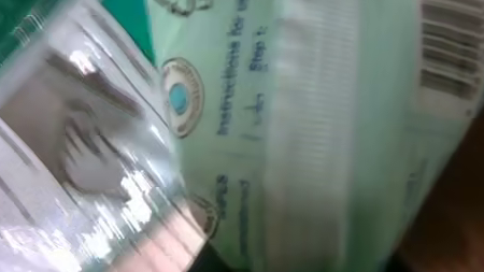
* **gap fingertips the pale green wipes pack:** 58 millimeters
